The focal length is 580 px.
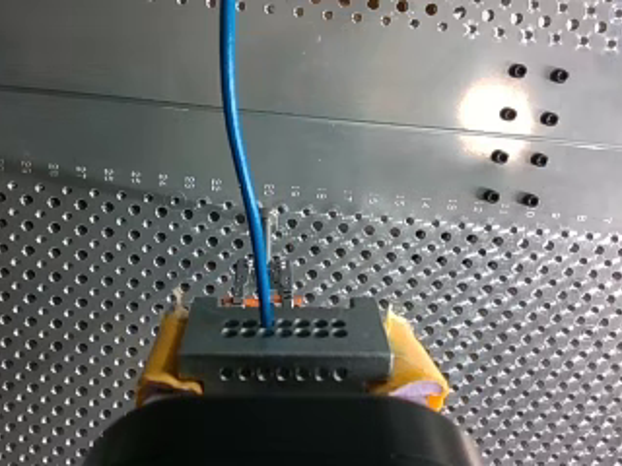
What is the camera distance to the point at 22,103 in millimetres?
410

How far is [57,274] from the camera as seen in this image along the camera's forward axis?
45.0 centimetres

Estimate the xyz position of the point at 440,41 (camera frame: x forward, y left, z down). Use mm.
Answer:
(419, -90, -133)

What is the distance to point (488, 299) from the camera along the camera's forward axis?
1.566ft

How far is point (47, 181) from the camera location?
42.6 cm

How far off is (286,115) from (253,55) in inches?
1.86

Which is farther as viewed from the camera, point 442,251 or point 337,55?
point 442,251

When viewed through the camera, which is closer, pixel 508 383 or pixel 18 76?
pixel 18 76

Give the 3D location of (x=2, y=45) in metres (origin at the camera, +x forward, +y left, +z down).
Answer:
(0.399, 0.213, -0.130)

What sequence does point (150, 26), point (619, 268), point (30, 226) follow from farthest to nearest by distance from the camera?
point (619, 268) > point (30, 226) > point (150, 26)

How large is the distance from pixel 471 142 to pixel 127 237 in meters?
0.27

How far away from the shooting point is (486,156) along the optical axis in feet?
1.46

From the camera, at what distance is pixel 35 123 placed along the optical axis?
41.4cm

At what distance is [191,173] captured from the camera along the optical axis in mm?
432

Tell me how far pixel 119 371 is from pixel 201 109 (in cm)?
22.4

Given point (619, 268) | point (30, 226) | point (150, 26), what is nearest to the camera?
point (150, 26)

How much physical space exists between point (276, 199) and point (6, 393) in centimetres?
27.9

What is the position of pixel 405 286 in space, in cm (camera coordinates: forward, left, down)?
(46.9, -7.5, 4.3)

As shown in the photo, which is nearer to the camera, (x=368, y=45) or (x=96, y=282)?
(x=368, y=45)

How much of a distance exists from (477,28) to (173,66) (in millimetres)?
213

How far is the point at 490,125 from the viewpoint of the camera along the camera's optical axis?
1.437ft

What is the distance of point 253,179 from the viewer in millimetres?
437

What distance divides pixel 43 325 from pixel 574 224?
42.3 cm
